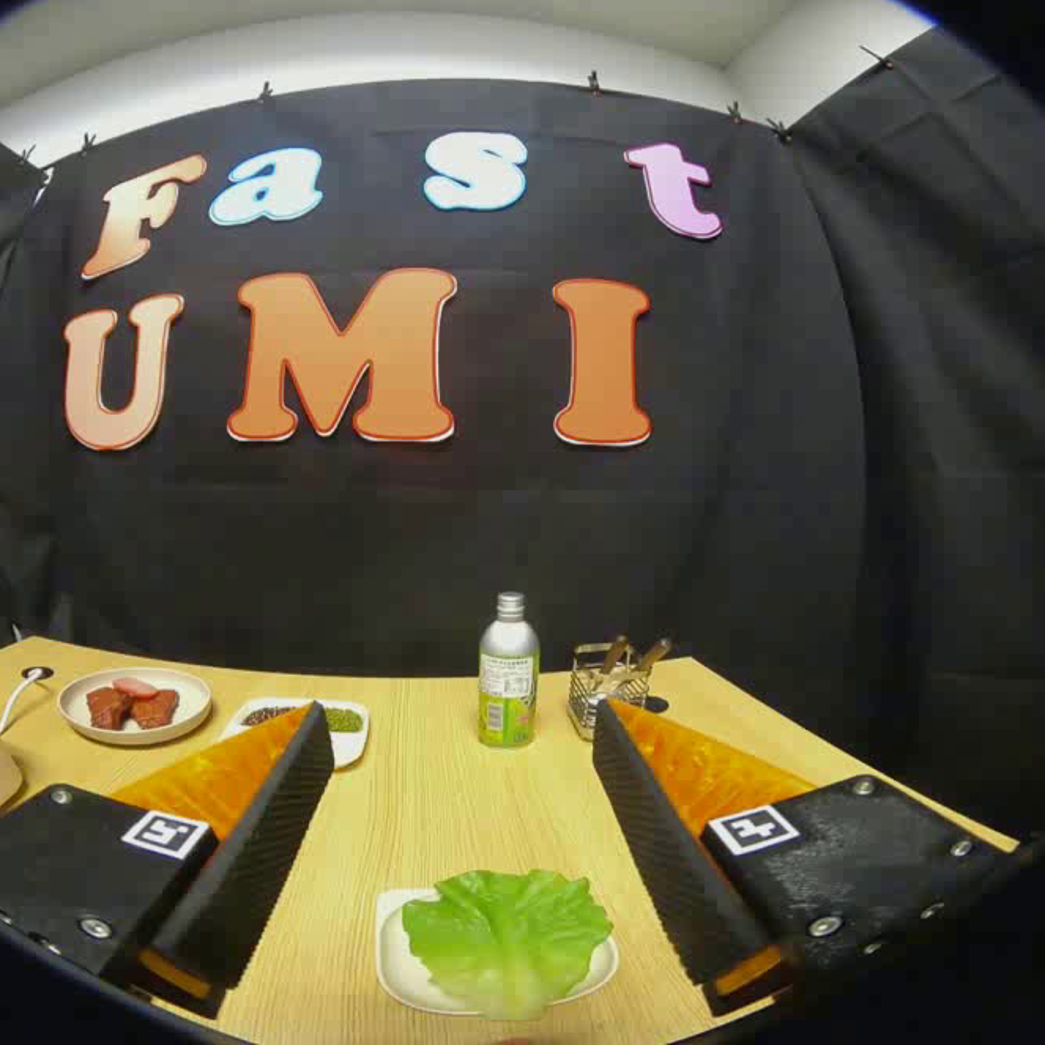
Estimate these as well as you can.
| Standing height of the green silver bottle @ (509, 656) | 19.7 cm |
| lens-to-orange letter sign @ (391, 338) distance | 78.3 cm |
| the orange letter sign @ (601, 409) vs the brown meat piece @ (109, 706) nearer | The brown meat piece |
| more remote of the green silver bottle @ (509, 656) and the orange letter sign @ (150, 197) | The orange letter sign |
